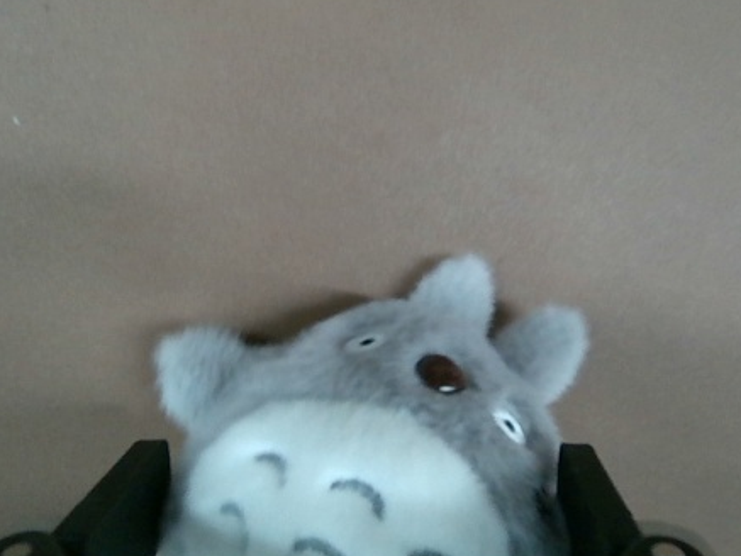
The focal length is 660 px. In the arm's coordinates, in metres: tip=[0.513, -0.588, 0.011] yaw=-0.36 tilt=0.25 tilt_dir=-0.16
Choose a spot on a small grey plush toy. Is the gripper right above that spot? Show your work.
Small grey plush toy: at (363, 489)
Spot straight below the gripper: (364, 481)
Offset right in the picture ≈ -0.007 m
Offset up in the picture ≈ 0.016 m
Picture right, in the arm's axes = (cos(yaw), sin(yaw)) = (cos(-0.36), sin(-0.36)) = (0.936, -0.352)
Picture up, in the arm's axes = (-sin(yaw), cos(yaw)) = (0.352, 0.936)
Move = offset right × picture right + offset up × picture up = -0.007 × (0.936, -0.352) + 0.016 × (0.352, 0.936) = (-0.001, 0.017) m
New position = tip + move = (0.513, -0.588) + (-0.001, 0.017) = (0.512, -0.571) m
Length of the move = √((-0.001)² + 0.017²) = 0.017 m
Lined up (within 0.02 m)? 0.017 < 0.02, so yes
